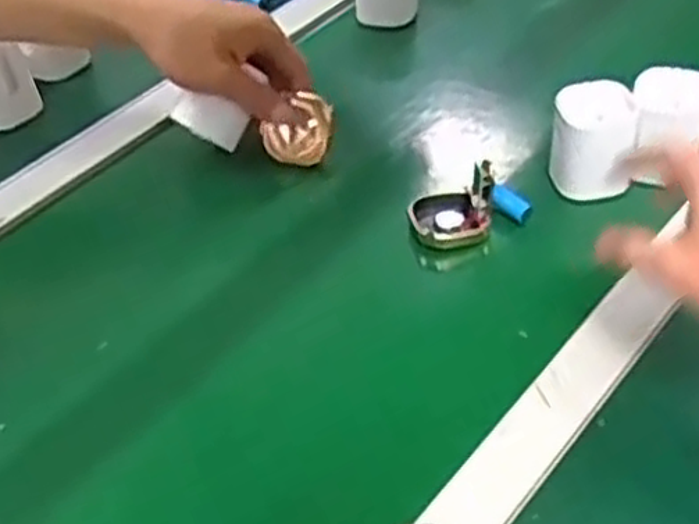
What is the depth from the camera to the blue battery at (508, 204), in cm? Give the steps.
Edges: (491, 191), (528, 215)
Physical span across the line of sight ≈ 3.2 cm
Span in the image = √((528 - 491)² + (215 - 191)²) = 44 px
Focal length ≈ 920 px
Distance from the camera = focal length × physical span / span in the image = 920 × 3.2 / 44 = 66.9 cm
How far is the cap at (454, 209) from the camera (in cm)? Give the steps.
Edges: (475, 162), (475, 244)
Physical span across the line of sight ≈ 5.9 cm
Span in the image = 244 - 162 = 82 px
Distance from the camera = focal length × physical span / span in the image = 920 × 5.9 / 82 = 66.2 cm
